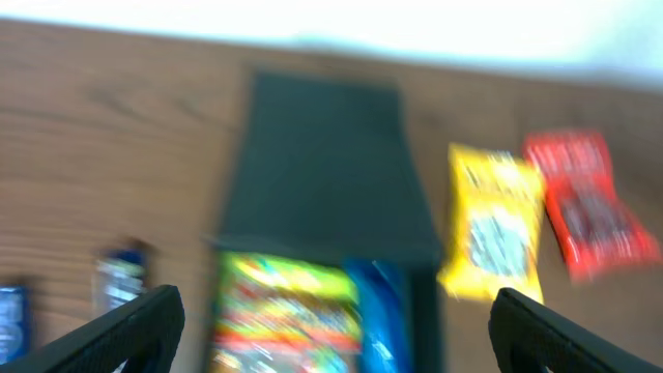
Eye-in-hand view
**Would a sideways shift to the camera's left take the gripper away from or toward the yellow packet at (498, 185)?**
Away from.

**Shifting the gripper to the camera's left: is that moving closer to the yellow packet at (498, 185)?**
No.

